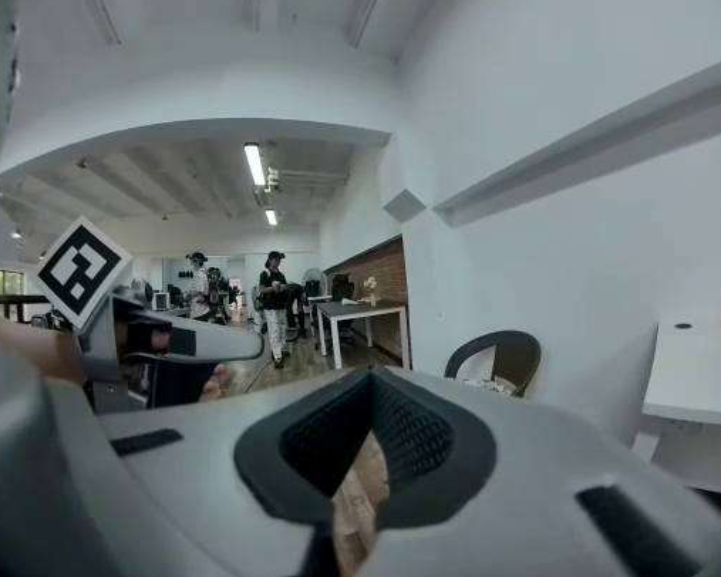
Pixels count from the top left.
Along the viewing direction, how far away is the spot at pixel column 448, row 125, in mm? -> Approx. 1033 mm.
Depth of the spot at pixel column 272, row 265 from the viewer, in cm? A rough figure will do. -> Approx. 294 cm.
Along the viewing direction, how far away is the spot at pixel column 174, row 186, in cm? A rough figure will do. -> Approx. 369 cm.
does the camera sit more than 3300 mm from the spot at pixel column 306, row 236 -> Yes.
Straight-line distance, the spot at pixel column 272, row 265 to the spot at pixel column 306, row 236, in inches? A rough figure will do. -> Approx. 134 in.
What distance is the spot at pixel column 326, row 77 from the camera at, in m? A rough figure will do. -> Approx. 1.18 m.
